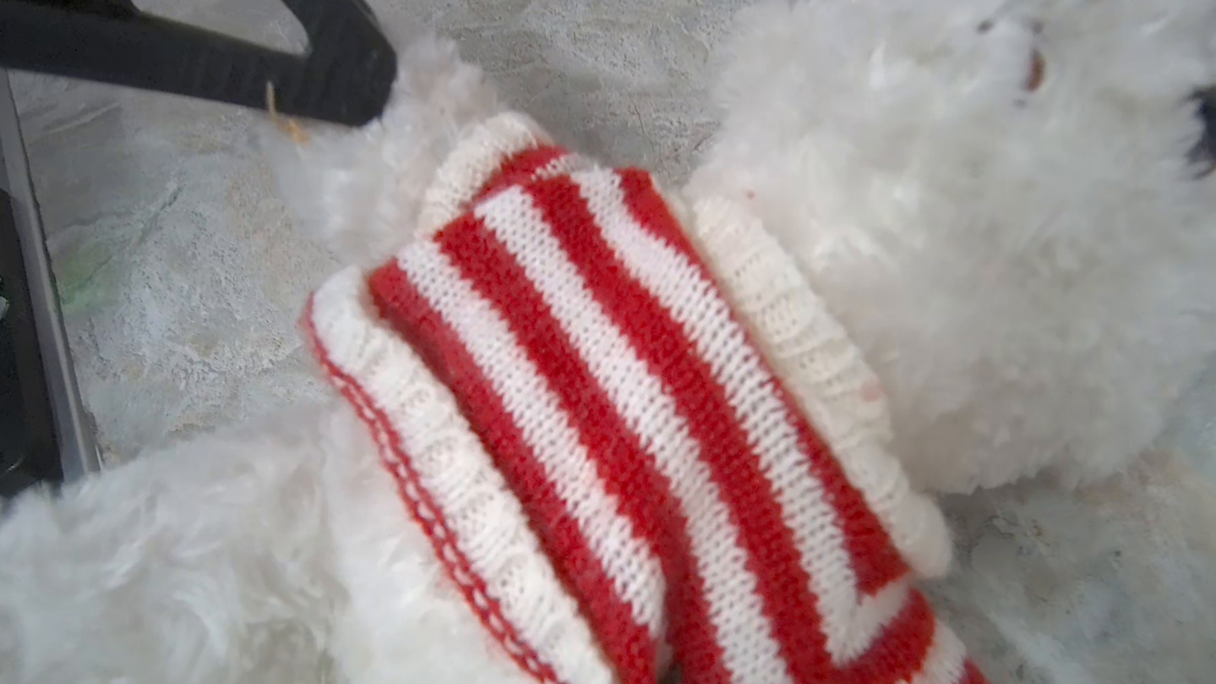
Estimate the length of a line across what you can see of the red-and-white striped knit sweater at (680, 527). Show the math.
Actual size ~ 6.8 cm
Opposite edges: (507, 654), (876, 386)
Apparent size = sqrt((876 - 507)**2 + (654 - 386)**2) = 456 px
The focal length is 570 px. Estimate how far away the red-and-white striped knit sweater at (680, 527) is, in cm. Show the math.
Distance = focal length * actual size / apparent size = 570 * 6.8 / 456 = 8.5 cm
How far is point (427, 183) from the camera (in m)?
0.120
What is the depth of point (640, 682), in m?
0.078
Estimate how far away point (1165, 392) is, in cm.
11.5
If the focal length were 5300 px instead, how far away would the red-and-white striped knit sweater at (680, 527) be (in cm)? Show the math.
Distance = focal length * actual size / apparent size = 5300 * 6.8 / 456 = 79.0 cm
